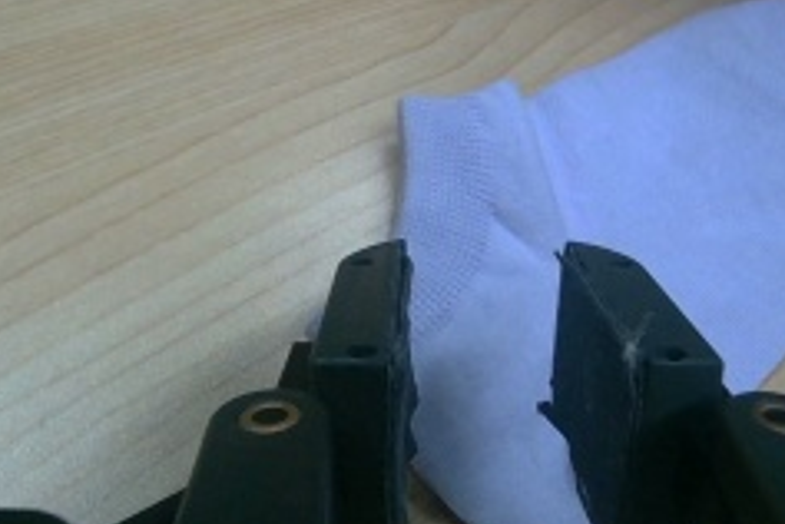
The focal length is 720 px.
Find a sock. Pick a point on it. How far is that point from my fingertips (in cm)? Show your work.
Where the fingertips would meet: pixel (478, 330), depth ≈ 11.4 cm
Sock: pixel (740, 157), depth ≈ 17.4 cm
Ahead = object depth - fingertip depth = 17.4 - 11.4 = 6.0 cm
Right of the fingertips ≈ 6.9 cm
Down from the fingertips ≈ -3.8 cm
Total distance = √(ahead² + right² + down²) = √(6.0² + 6.9² + (-3.8)²) = 9.9 cm
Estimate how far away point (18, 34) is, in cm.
15.5
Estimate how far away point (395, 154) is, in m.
0.157
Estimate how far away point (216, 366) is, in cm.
12.4
